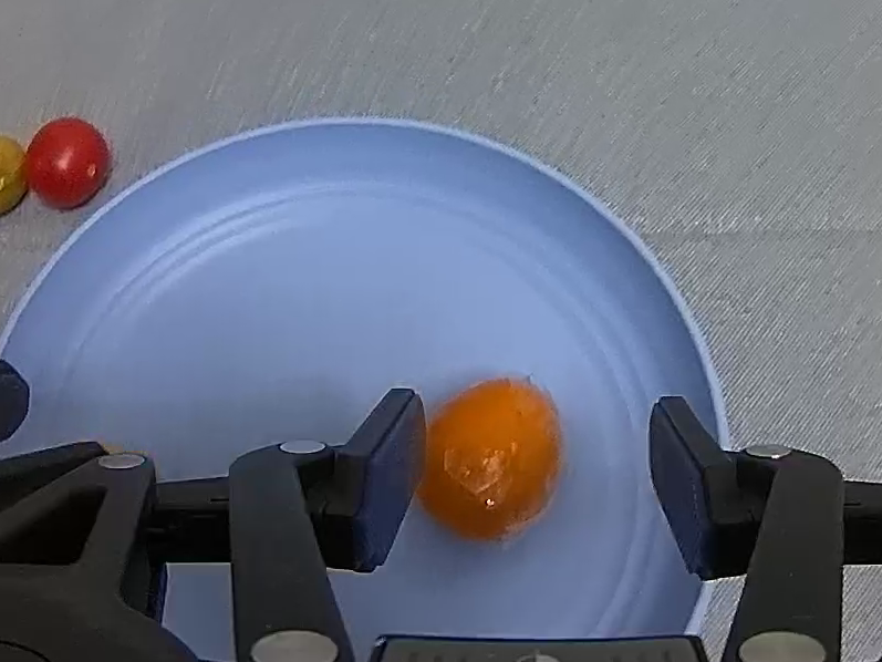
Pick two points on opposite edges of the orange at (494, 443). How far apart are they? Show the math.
Physical size ~ 3.9 cm
Edge pixels: (480, 538), (504, 377)
Apparent size = sqrt((504 - 480)**2 + (538 - 377)**2) = 163 px
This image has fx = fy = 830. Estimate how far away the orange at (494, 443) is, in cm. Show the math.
Distance from the camera = focal length * physical size / apparent size = 830 * 3.9 / 163 = 19.9 cm
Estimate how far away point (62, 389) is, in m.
0.21
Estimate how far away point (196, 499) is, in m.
0.09
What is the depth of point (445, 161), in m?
0.25
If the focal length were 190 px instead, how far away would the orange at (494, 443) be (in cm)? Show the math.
Distance from the camera = focal length * physical size / apparent size = 190 * 3.9 / 163 = 4.5 cm
